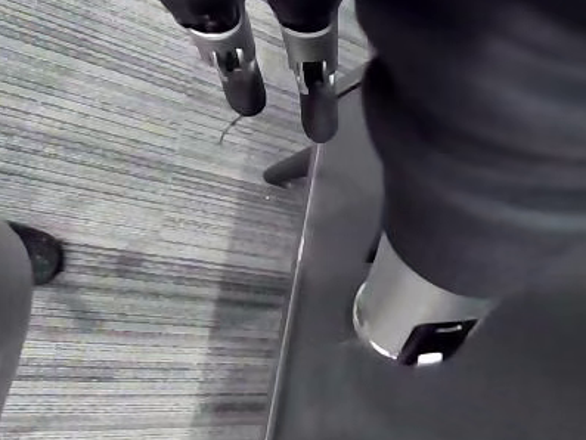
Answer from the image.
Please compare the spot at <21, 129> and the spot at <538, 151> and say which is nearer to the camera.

spot at <538, 151>

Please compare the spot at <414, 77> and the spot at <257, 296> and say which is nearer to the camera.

spot at <414, 77>

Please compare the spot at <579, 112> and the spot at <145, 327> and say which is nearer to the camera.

spot at <579, 112>

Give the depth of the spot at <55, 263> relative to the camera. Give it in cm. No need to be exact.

55

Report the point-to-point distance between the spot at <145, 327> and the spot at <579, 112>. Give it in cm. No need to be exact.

60

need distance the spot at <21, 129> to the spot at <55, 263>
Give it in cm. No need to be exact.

15

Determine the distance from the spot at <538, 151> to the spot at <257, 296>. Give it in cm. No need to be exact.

60

